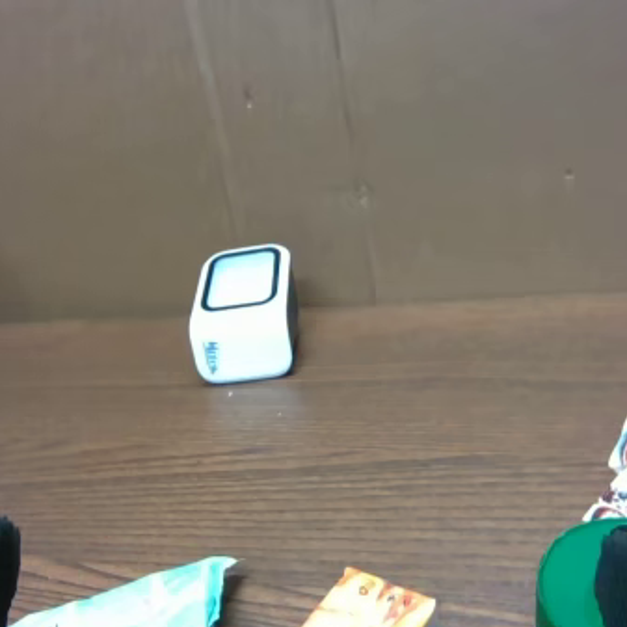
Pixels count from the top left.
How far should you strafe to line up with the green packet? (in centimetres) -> left by 8.4
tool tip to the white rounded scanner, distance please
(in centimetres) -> 43.9
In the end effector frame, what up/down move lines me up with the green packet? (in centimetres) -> down by 18.1
